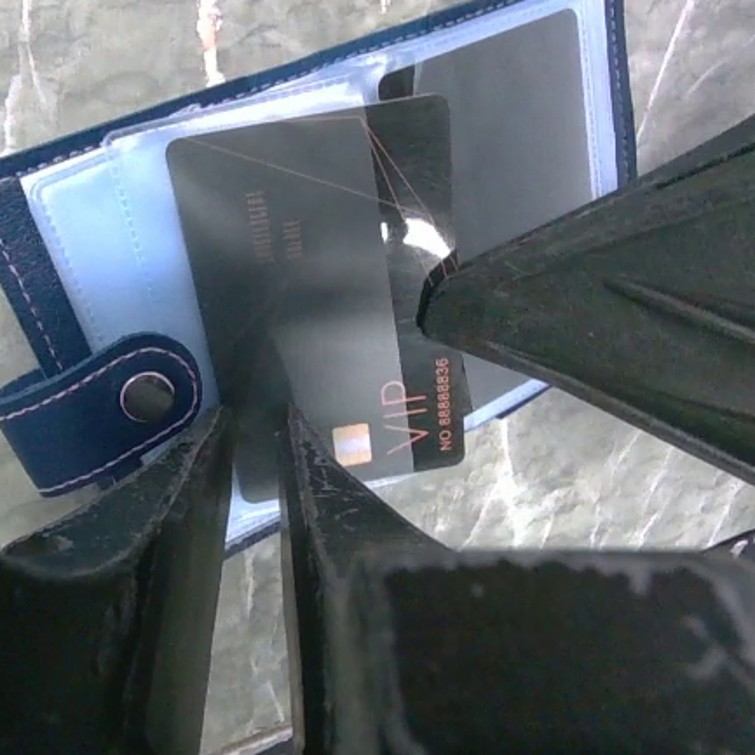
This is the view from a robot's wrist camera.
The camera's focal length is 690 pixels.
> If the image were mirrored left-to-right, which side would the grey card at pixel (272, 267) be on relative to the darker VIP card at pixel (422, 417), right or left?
right
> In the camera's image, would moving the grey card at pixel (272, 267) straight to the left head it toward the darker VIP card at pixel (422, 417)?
no
